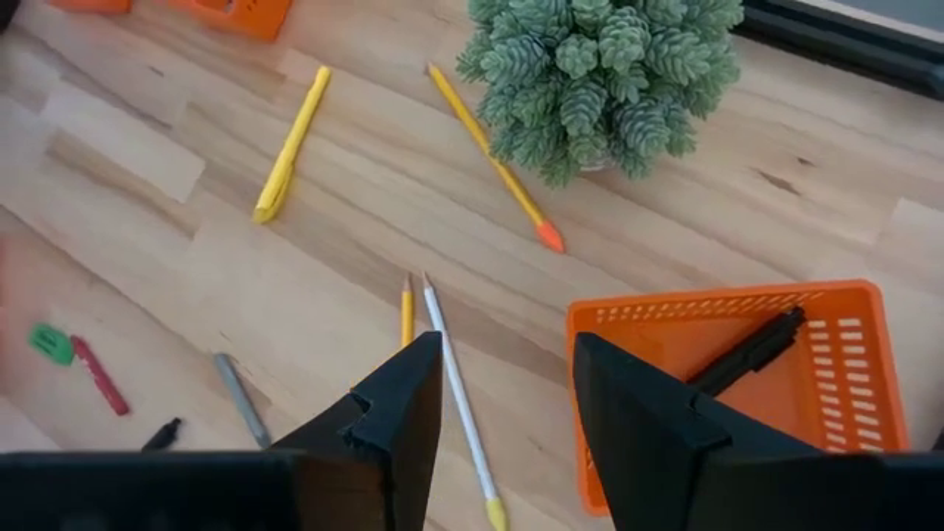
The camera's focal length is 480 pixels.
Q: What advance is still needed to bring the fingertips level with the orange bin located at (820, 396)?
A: 5.4 inches in the pointing direction.
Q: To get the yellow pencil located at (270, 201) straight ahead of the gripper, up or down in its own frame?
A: In the gripper frame, pointing straight at the yellow pencil located at (270, 201) requires the gripper to move down.
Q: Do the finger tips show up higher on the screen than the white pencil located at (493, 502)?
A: Yes.
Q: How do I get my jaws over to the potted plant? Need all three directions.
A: 2.0 inches to the right, 2.5 inches up and 5.6 inches forward in the gripper frame.
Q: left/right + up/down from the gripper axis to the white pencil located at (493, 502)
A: The in-plane displacement from the gripper axis to the white pencil located at (493, 502) amounts to 0.2 inches to the right and 7.8 inches down.
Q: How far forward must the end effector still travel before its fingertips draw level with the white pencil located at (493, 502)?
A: 5.6 inches along the approach axis.
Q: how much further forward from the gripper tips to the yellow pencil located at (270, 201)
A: Around 10.8 inches forward.
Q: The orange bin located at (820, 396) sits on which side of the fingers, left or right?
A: Right, as far as I can tell.
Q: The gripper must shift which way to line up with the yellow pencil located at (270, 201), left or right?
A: Looks like left.
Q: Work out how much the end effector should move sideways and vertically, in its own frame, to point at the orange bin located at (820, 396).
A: The sideways and vertical offset from the gripper's axis to the orange bin located at (820, 396) is 7.6 inches to the right and 4.4 inches down.
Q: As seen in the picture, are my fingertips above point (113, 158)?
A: No.
